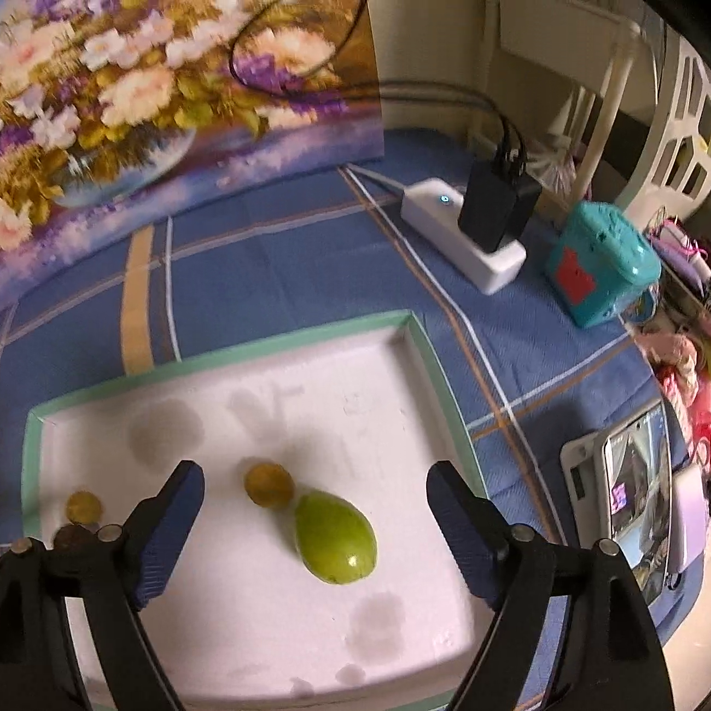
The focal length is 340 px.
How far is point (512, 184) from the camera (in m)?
0.161
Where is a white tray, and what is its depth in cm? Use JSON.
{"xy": [352, 403], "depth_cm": 20.4}
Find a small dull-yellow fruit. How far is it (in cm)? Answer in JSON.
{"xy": [270, 487], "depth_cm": 16.7}
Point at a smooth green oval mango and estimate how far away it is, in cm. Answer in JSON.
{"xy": [337, 546], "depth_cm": 13.9}
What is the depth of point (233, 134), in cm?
26.1
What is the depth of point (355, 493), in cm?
18.1
